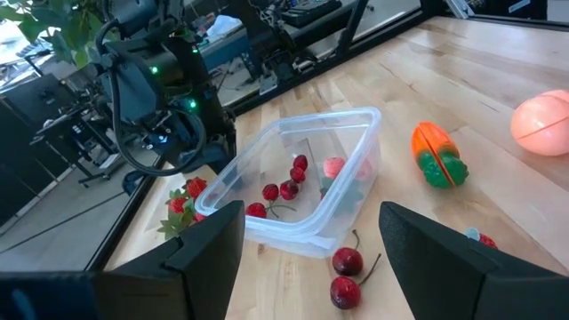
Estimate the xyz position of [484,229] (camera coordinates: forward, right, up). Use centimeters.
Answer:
(21.6, 14.9, -5.1)

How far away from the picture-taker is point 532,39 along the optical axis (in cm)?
39.2

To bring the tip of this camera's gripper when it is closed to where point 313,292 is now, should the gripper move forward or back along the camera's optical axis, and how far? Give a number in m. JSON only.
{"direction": "forward", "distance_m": 0.132}

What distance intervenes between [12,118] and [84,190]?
3.730ft

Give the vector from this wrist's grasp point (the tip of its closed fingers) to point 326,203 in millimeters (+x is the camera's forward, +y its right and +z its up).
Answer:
(115, 21, -13)

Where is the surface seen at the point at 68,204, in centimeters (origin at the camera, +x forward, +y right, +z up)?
(345.4, -264.4, -51.7)

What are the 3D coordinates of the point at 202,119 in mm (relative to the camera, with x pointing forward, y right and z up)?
(354, -104, 53)

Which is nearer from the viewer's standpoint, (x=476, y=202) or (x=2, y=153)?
(x=476, y=202)

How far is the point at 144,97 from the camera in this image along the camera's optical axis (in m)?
0.290

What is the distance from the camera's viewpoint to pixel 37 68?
332.3cm

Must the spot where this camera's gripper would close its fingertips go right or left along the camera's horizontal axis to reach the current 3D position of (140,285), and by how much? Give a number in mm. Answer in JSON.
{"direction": "left", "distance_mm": 32}

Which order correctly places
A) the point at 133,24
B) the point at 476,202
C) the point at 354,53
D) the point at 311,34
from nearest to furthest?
the point at 476,202 < the point at 133,24 < the point at 354,53 < the point at 311,34

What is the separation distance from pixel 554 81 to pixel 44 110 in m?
4.447

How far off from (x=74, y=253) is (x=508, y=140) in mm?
2947

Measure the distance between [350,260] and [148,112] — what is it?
245 mm

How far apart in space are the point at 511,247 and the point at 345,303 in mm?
122

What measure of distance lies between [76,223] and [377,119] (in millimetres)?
3470

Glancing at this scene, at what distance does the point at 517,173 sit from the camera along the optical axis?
9.39 inches

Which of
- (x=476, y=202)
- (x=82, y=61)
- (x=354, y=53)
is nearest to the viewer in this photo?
(x=476, y=202)

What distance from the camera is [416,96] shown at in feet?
1.365

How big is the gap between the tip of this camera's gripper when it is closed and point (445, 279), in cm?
5.0

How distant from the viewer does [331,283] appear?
0.240 m

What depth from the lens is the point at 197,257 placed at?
0.209ft

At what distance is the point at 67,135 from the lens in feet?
11.500

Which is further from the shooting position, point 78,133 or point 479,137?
point 78,133

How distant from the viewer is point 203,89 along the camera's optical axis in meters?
0.357

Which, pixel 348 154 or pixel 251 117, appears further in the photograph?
pixel 251 117
